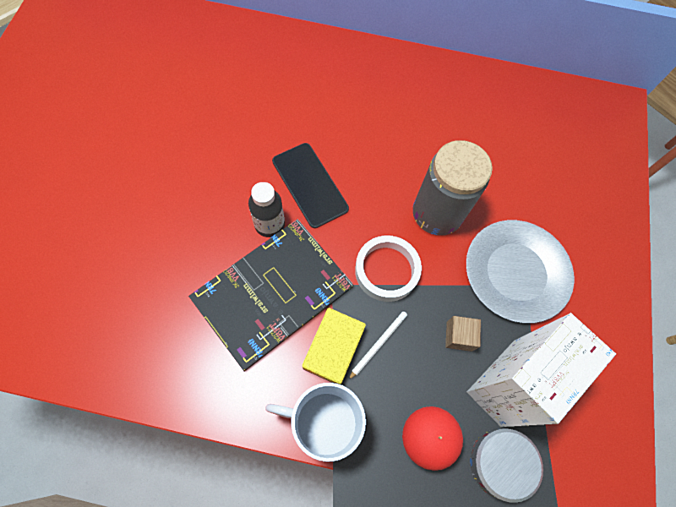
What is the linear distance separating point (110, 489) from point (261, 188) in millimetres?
1243

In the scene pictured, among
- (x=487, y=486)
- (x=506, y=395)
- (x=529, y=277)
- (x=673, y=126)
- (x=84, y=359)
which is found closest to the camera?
(x=506, y=395)

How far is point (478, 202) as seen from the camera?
77.4cm

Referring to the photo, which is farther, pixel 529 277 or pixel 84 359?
pixel 529 277

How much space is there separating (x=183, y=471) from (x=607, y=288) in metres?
1.284

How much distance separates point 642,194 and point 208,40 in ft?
2.611

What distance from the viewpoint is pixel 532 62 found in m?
0.874

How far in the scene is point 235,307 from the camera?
2.230ft

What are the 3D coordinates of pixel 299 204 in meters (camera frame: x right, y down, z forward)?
(-0.060, -0.076, 0.749)

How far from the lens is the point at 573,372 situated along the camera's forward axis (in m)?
0.514

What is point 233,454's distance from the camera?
57.97 inches

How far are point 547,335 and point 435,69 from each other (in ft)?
1.774

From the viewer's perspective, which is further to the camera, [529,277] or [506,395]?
[529,277]

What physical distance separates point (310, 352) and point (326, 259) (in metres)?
0.142

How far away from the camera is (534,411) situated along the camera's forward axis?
0.522 m

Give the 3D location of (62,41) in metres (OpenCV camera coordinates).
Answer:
(-0.489, -0.376, 0.853)

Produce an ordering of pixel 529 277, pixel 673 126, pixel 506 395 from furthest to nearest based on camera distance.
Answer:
pixel 673 126
pixel 529 277
pixel 506 395

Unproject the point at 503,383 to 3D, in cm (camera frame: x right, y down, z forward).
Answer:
(18.5, 14.5, 53.8)

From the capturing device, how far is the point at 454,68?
2.855 ft

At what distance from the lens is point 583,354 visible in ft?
1.710

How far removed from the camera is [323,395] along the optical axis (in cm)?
65.0

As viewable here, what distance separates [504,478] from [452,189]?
36.7 cm

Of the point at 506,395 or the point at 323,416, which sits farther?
the point at 323,416
